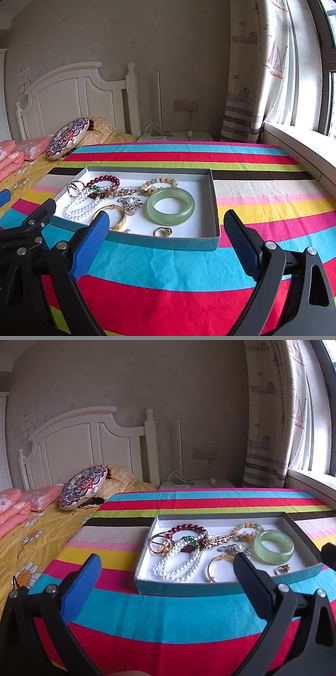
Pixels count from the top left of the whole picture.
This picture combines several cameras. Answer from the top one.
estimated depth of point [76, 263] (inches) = 2.3
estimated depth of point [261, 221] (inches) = 8.8
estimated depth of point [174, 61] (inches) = 38.5
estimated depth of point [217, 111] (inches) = 44.2
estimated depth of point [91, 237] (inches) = 3.2
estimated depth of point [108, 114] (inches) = 46.0
